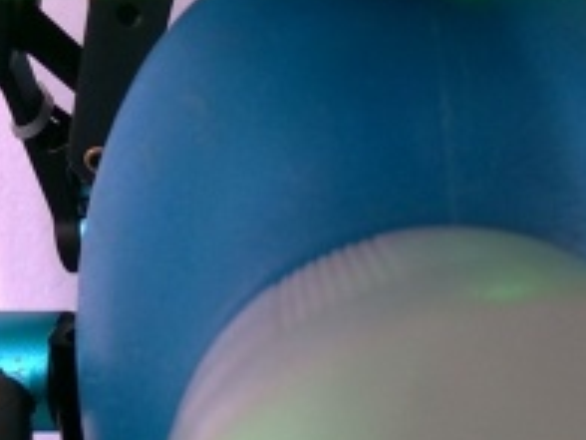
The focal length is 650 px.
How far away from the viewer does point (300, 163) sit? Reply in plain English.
The distance from the camera to point (300, 163) comes out to 8.2 centimetres.
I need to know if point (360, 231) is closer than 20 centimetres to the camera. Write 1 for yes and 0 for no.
1
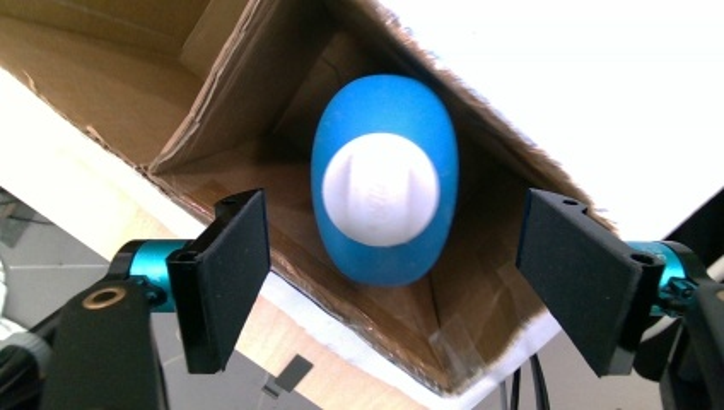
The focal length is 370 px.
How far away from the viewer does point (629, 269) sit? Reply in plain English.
The distance from the camera to point (629, 269) comes out to 6.6 centimetres.
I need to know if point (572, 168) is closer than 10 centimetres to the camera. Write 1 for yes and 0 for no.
0
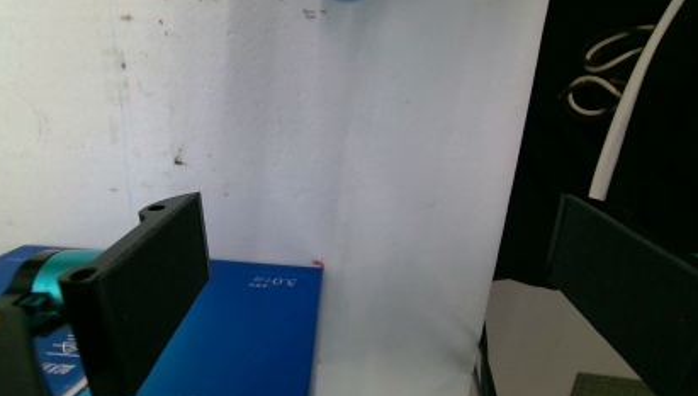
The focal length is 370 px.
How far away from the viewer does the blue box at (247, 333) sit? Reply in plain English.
The distance from the camera to the blue box at (247, 333) comes out to 21.6 centimetres.
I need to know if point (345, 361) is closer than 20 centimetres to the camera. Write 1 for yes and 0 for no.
0
